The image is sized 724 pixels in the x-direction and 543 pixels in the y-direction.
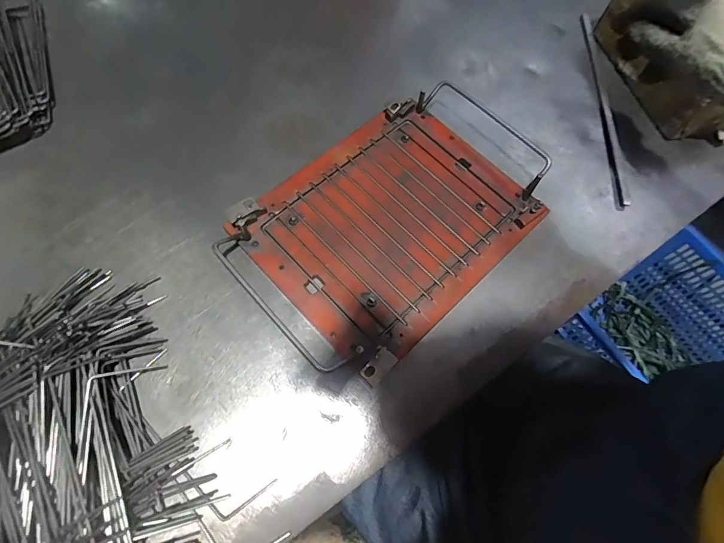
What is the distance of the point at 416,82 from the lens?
618 millimetres

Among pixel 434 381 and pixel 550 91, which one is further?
pixel 550 91

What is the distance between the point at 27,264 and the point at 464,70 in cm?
61.4

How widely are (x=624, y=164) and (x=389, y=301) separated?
0.369 metres

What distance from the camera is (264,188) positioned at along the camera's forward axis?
48.7 cm

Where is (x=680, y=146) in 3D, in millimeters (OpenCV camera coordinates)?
(441, -173, 564)

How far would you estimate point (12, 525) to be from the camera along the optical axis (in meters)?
0.332

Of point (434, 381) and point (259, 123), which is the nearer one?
point (434, 381)

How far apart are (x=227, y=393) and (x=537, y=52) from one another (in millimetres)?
678

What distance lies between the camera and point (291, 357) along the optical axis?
42.3 cm

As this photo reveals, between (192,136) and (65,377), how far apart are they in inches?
12.86

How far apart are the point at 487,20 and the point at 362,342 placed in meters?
0.652

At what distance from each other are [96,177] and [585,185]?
2.016 feet

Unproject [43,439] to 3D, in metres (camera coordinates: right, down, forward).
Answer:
(-0.277, 0.146, 0.355)

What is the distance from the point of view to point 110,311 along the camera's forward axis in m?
0.421

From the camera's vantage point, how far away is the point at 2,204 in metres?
0.476

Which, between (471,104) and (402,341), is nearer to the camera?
(402,341)

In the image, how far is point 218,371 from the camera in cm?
41.5

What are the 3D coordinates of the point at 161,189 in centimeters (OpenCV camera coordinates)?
(-24.4, -10.0, 49.7)

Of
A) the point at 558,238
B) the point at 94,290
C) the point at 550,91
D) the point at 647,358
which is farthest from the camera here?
the point at 647,358

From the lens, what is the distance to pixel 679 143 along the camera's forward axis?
0.562 meters

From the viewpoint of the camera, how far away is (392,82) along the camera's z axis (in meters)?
0.639

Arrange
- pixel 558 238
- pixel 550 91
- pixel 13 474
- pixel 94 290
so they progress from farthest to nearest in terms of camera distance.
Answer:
pixel 550 91 → pixel 558 238 → pixel 94 290 → pixel 13 474
